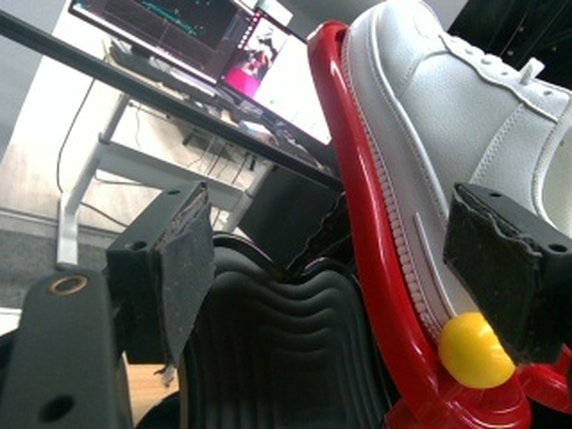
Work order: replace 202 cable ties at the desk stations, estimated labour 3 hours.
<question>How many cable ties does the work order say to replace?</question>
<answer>The work order says to replace 202 cable ties.</answer>
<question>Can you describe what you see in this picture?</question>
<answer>Between my gripper's dark fingers I see a shoe on a glossy rack next to a ridged black object, with a small ball near one fingertip and a desk with screens in the background.</answer>
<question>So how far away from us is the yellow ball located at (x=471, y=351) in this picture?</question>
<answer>6.1 inches</answer>
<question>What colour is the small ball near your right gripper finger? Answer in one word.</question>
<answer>Yellow</answer>
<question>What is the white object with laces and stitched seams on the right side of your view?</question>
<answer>A white sneaker.</answer>
